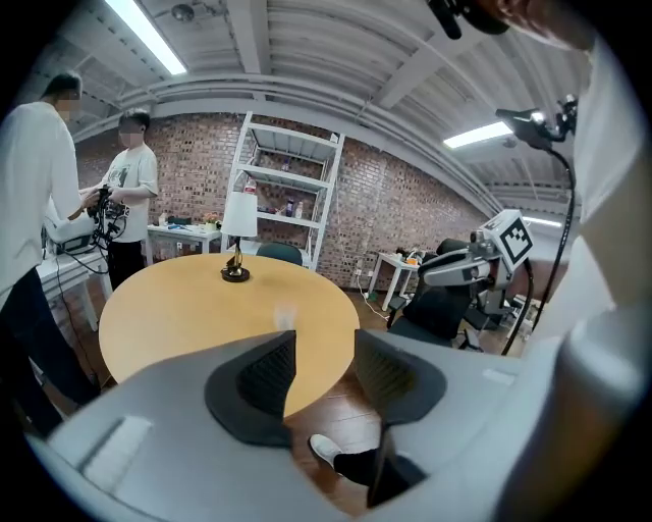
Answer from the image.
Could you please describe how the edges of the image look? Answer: The corners are dark and the view is curved, as with a fisheye lens.
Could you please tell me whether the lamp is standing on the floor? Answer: No, it isn't.
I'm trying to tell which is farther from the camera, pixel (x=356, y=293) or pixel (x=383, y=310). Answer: pixel (x=356, y=293)
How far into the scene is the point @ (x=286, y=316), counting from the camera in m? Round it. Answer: 0.4
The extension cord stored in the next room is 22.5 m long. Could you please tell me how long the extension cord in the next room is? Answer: The extension cord in the next room is 22.5 m long.
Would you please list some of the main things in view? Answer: Round table, lamp, shelving unit, chairs, people, brick wall, gripper.
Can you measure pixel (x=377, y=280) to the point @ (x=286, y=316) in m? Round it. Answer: 2.5
